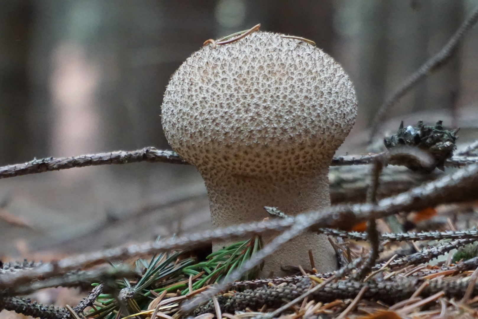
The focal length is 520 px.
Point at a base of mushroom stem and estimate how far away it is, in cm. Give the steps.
Pixel: (294, 254)
Edge pixels: (212, 250), (334, 254)
Span in the image = sqrt((334 - 212)^2 + (254 - 250)^2) = 122 px
Real span ≈ 4.1 cm
Distance from the camera = focal length * real span / span in the image = 520 * 4.1 / 122 = 17.5 cm
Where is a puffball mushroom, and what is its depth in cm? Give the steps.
Pixel: (263, 133)
Edge pixels: (236, 41), (303, 266)
Span in the image = sqrt((303 - 236)^2 + (266 - 41)^2) = 235 px
Real span ≈ 7.4 cm
Distance from the camera = focal length * real span / span in the image = 520 * 7.4 / 235 = 16.4 cm
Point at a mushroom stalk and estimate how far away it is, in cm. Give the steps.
Pixel: (283, 197)
Edge pixels: (206, 180), (334, 252)
Span in the image = sqrt((334 - 206)^2 + (252 - 180)^2) = 147 px
Real span ≈ 5.0 cm
Distance from the camera = focal length * real span / span in the image = 520 * 5.0 / 147 = 17.7 cm
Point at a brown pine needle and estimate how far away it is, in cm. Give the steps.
Pixel: (421, 302)
Edge pixels: (400, 312), (444, 292)
Span in the image = sqrt((444 - 400)^2 + (312 - 292)^2) = 48 px
Real span ≈ 1.2 cm
Distance from the camera = focal length * real span / span in the image = 520 * 1.2 / 48 = 13.0 cm
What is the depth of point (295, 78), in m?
0.160
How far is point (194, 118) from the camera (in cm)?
16.1
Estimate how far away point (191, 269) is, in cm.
17.5
